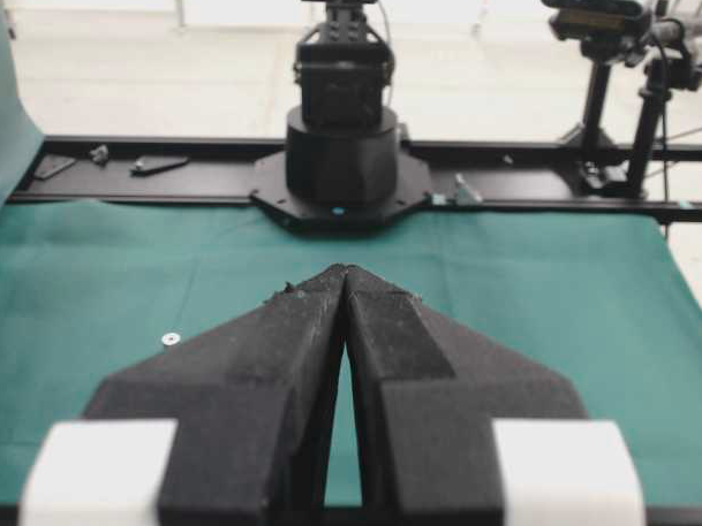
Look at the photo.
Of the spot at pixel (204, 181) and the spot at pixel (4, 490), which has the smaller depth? spot at pixel (4, 490)
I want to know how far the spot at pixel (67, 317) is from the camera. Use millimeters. 550
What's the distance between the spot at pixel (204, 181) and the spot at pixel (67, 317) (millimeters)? 250
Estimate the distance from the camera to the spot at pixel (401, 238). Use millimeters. 671
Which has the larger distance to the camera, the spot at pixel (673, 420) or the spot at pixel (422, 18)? spot at pixel (422, 18)
